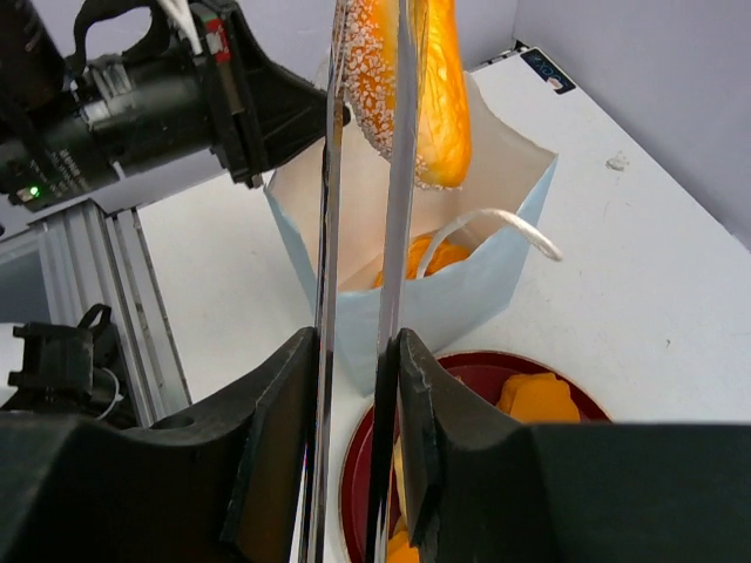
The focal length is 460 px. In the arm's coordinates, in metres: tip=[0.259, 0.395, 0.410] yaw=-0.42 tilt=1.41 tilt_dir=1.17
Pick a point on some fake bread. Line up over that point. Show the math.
Fake bread: pixel (444, 134)
Going straight down, the gripper lands at: (395, 484)
Error right in the picture ≈ 0.035 m
Error up in the picture ≈ 0.093 m
Picture right, in the arm's axes = (cos(yaw), sin(yaw)) = (cos(-0.42), sin(-0.42)) = (0.913, -0.408)
Picture up, in the arm's axes = (-sin(yaw), cos(yaw)) = (0.408, 0.913)
Move = error right * picture right + error up * picture up = 0.035 * (0.913, -0.408) + 0.093 * (0.408, 0.913) = (0.070, 0.071) m
Goal = tip + move = (0.259, 0.395) + (0.070, 0.071) = (0.329, 0.466) m
Length of the move = sqrt(0.070^2 + 0.071^2) = 0.100 m
Lined up before the move (within 0.02 m)? 0.100 >= 0.02, so no
